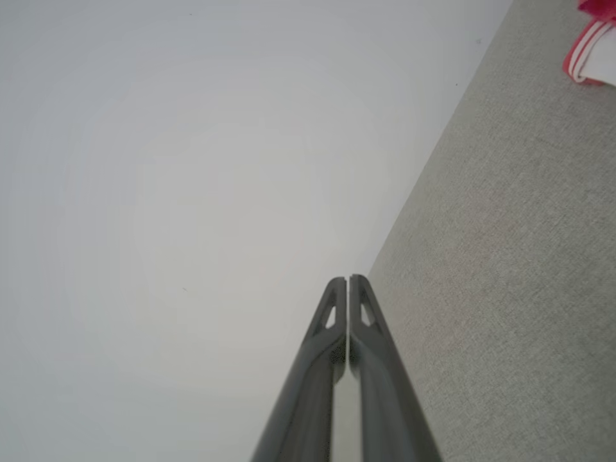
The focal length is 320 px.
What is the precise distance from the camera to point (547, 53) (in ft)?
0.705

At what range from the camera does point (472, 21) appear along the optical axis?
45.3cm

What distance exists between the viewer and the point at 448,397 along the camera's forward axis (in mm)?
214

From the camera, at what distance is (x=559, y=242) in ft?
0.527

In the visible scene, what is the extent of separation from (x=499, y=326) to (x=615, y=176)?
0.105 meters

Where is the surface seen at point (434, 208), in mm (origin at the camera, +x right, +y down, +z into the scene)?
(129, -23, 313)

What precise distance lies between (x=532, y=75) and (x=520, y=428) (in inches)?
9.61

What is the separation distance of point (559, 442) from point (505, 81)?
0.270 meters

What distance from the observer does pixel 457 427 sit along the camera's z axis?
0.199 meters

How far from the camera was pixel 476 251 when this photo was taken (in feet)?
0.738

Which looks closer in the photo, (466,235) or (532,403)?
(532,403)

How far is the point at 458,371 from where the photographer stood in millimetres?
210

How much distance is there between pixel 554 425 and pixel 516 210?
0.125 meters

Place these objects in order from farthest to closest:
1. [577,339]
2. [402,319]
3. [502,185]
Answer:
[402,319] > [502,185] > [577,339]

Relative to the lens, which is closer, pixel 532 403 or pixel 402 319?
pixel 532 403

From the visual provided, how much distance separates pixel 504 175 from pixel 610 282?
0.364 feet

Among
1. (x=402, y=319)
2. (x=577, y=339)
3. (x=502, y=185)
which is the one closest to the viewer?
(x=577, y=339)

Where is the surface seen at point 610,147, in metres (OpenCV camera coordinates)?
(0.157, -0.043, 0.145)

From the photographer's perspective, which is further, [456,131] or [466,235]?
[456,131]

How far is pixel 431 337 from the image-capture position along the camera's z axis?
0.251 metres

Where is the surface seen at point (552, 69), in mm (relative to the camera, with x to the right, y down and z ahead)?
(174, -116, 204)

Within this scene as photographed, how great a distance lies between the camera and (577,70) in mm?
161

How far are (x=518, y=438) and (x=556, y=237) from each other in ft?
0.368
